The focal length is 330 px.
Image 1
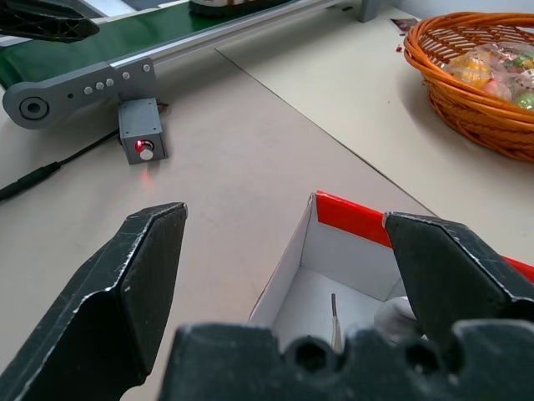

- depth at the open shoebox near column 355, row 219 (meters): 0.19
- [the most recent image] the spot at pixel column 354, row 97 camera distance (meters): 0.41
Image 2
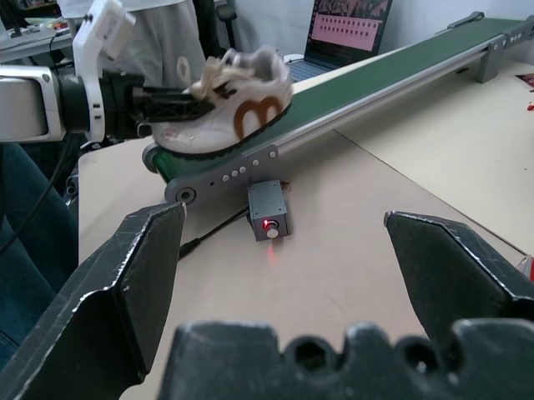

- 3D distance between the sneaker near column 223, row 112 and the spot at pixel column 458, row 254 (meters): 0.29
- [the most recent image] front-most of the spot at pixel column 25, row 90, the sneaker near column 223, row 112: spot at pixel column 25, row 90
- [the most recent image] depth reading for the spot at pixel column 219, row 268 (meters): 0.32
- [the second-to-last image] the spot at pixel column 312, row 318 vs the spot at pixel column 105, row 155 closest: spot at pixel column 312, row 318
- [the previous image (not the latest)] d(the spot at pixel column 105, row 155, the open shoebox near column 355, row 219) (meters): 0.25
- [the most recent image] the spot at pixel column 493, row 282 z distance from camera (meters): 0.06
